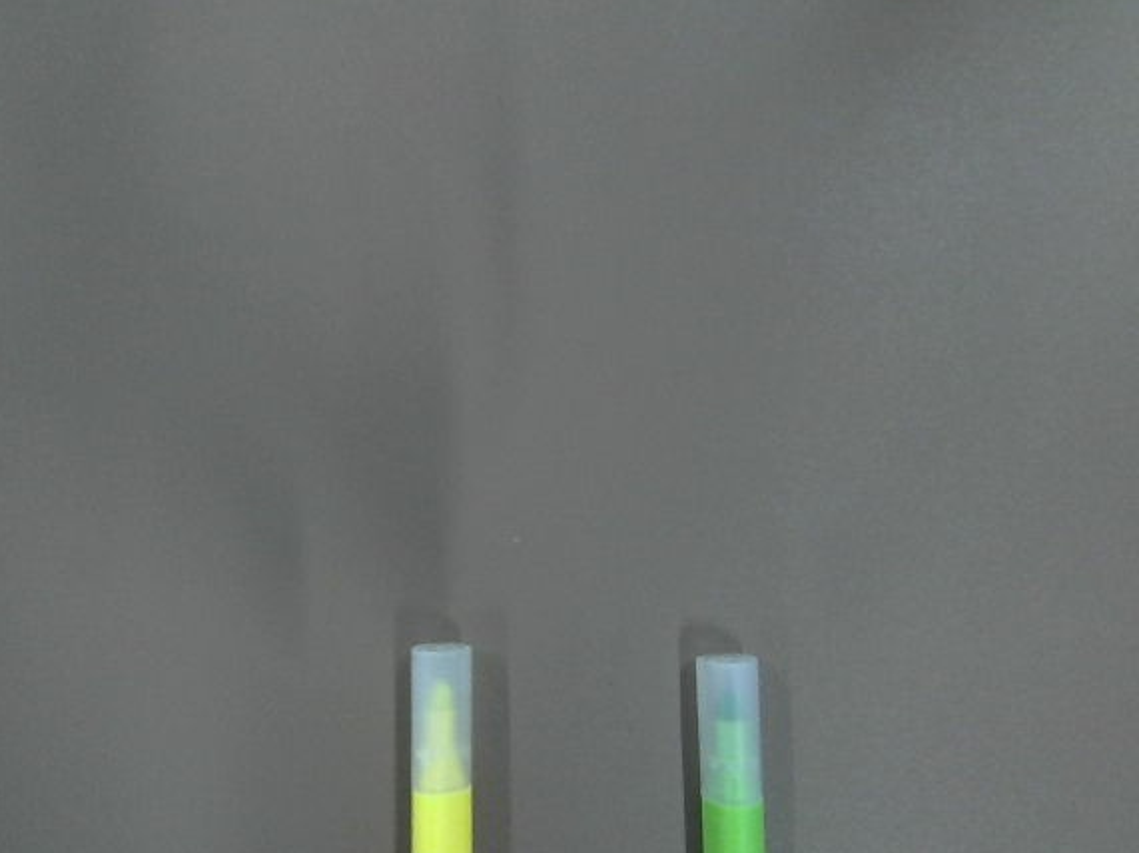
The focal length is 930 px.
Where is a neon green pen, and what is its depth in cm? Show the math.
Position in the image: (733, 832)
Opposite edges: (703, 799), (761, 796)
Span in pixels = √((761 - 703)² + (799 - 796)²) = 58 px
Real span ≈ 1.4 cm
Depth = focal length × real span / span in pixels = 930 × 1.4 / 58 = 22.4 cm
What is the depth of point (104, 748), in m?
0.245
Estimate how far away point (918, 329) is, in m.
0.243
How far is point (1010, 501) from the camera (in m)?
0.241
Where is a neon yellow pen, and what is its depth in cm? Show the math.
Position in the image: (441, 666)
Opposite edges: (411, 792), (471, 792)
Span in pixels = 471 - 411 = 60 px
Real span ≈ 1.5 cm
Depth = focal length × real span / span in pixels = 930 × 1.5 / 60 = 23.2 cm
